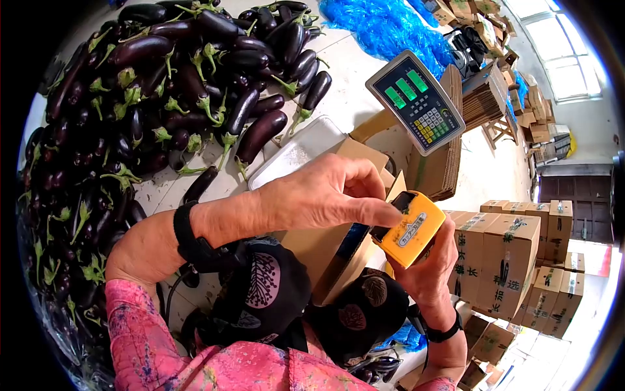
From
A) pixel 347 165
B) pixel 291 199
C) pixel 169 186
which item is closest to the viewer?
pixel 291 199

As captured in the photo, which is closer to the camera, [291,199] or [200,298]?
[291,199]

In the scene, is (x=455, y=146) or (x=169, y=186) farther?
(x=169, y=186)

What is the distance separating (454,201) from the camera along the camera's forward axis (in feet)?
3.15

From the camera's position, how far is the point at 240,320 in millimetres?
214

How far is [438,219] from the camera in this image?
0.16 metres

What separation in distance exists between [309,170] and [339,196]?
1.36 inches

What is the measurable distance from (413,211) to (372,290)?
7.10 inches

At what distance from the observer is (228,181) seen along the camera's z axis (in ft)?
1.87

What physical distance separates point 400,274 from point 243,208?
0.19 metres

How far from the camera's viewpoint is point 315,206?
163 mm

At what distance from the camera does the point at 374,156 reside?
32.8cm

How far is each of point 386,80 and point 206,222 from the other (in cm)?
45.1

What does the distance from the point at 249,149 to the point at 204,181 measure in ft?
0.56

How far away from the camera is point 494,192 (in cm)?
123.2

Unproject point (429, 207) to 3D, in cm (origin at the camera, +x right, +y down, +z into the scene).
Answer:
(9.8, 0.5, 16.3)

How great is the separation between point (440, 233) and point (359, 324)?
0.625ft

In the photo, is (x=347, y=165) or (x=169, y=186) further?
(x=169, y=186)

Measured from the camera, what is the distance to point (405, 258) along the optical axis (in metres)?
0.16

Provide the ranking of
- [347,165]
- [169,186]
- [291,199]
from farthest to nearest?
1. [169,186]
2. [347,165]
3. [291,199]

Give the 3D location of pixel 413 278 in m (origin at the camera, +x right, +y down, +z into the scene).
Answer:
(0.113, 0.093, 0.214)

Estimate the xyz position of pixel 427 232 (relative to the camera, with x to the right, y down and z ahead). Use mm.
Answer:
(96, 27, 162)

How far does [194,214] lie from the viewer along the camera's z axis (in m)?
0.15
